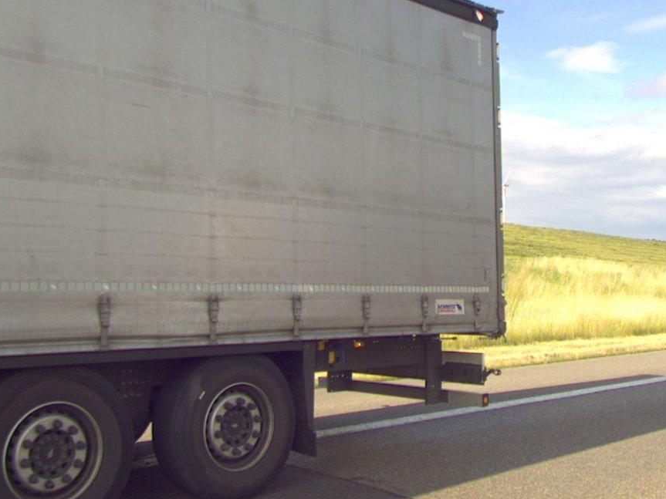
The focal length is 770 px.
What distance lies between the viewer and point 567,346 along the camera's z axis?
18.9m

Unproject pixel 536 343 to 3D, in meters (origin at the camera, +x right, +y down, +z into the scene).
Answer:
(5.24, 2.33, 19.77)

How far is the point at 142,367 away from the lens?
5086mm

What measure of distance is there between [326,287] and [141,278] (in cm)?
152

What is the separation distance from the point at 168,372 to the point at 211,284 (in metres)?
0.73

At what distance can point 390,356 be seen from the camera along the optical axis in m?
6.91

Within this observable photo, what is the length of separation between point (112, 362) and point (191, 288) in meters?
0.68

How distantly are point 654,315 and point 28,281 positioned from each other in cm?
2550

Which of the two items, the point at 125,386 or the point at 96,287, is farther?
the point at 125,386

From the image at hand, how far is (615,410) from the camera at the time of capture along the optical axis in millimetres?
8982

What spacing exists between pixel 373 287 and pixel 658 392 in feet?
20.8

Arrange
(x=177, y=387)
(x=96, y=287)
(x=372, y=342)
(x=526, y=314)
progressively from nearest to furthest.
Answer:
(x=96, y=287) < (x=177, y=387) < (x=372, y=342) < (x=526, y=314)

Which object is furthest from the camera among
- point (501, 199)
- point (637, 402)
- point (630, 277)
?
point (630, 277)

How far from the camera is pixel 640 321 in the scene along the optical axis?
2429 cm

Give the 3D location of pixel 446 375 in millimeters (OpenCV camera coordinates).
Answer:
(1091, 1184, 7404)

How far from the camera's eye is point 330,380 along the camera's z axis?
8836 mm

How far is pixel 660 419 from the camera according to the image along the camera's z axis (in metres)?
8.42

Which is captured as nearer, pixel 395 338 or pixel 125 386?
pixel 125 386

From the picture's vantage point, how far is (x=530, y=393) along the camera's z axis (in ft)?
34.3

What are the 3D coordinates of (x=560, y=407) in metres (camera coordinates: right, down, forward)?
(2.73, 1.83, 9.22)

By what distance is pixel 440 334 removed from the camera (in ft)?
23.6

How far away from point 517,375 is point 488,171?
252 inches

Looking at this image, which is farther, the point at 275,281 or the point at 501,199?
the point at 501,199
